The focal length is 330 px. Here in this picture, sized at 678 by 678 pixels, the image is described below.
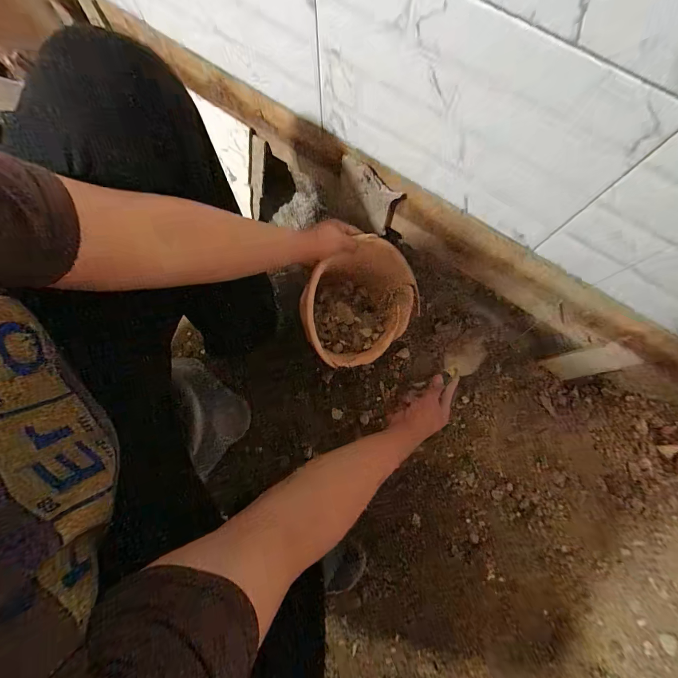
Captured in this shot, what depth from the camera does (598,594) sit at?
2.231 ft

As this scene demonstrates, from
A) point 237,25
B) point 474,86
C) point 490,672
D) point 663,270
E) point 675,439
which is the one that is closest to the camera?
point 474,86

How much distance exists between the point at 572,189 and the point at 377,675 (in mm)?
883

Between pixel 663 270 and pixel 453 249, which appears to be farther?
pixel 453 249

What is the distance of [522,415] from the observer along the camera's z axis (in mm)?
757

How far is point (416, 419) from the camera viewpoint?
594 mm

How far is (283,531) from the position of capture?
1.250ft

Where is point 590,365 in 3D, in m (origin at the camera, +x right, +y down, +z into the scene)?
(0.501, 0.053, 0.663)

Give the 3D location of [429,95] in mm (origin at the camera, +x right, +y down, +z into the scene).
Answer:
(110, -296, 404)

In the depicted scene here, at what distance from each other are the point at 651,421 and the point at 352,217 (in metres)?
0.784

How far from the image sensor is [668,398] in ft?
2.327

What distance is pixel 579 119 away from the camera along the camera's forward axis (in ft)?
1.089

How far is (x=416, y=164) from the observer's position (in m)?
0.510

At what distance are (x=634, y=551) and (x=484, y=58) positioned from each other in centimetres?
94.0

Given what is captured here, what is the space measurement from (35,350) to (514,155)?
1.767 ft

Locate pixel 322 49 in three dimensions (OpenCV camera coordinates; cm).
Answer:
(-2.2, -38.0, 43.7)

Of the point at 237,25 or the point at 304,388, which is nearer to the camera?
the point at 237,25

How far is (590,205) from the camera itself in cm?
40.4

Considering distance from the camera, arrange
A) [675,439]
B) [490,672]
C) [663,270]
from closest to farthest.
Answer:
1. [663,270]
2. [490,672]
3. [675,439]

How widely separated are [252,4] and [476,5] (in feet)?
1.055

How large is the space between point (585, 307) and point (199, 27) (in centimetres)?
78.8

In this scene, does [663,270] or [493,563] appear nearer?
[663,270]

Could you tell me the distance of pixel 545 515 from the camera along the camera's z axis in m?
0.707
